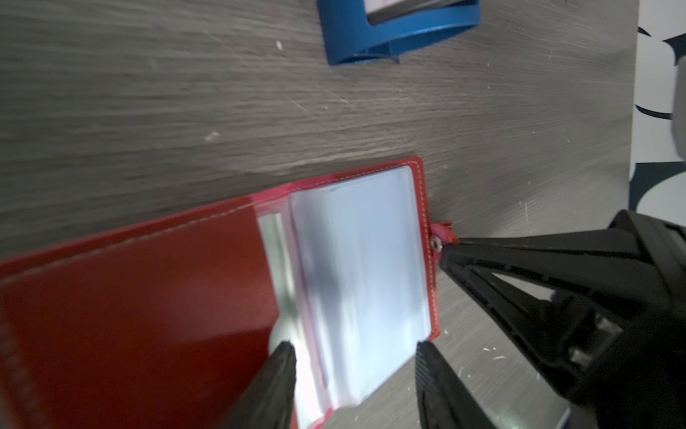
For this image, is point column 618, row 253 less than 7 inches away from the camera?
Yep.
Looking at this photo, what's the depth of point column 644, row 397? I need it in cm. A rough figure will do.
The depth is 9 centimetres.
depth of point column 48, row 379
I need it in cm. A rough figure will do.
Maybe 7 centimetres.
